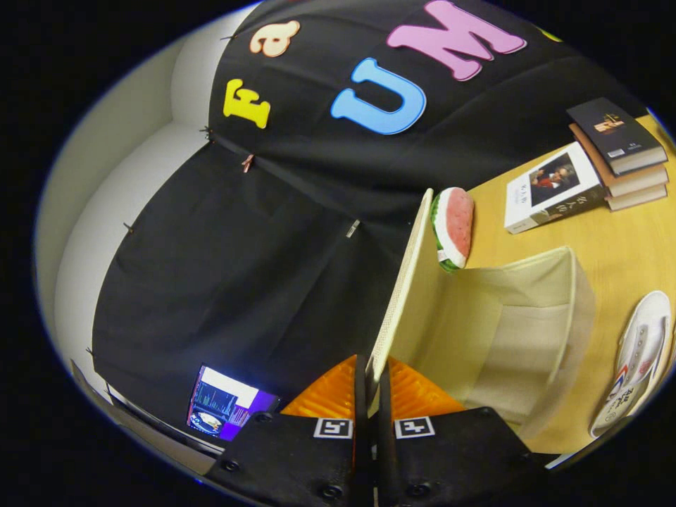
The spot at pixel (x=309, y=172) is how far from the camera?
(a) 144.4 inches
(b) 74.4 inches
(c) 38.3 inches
c
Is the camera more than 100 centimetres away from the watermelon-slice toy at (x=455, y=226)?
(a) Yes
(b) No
b
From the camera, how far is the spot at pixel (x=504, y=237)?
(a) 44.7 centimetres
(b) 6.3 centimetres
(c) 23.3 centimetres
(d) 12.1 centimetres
a
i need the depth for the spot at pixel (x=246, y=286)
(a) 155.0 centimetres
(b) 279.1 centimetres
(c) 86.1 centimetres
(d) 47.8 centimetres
c
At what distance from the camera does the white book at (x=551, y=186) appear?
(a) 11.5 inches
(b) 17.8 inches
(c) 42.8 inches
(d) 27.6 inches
a
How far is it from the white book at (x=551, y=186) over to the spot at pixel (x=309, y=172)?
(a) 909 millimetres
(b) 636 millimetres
a
